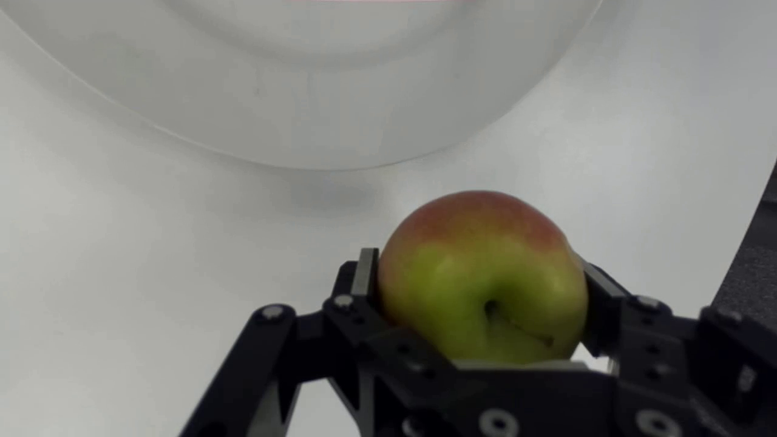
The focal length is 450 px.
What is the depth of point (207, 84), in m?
0.19
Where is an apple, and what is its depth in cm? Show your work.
Location: (480, 274)
Endpoints: (379, 277), (584, 277)
Span in the image = 584 - 379 = 205 px
Physical span: about 6.1 cm
Distance from the camera = focal length * physical span / span in the image = 450 * 6.1 / 205 = 13.4 cm
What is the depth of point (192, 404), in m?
0.22
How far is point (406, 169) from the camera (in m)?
0.22
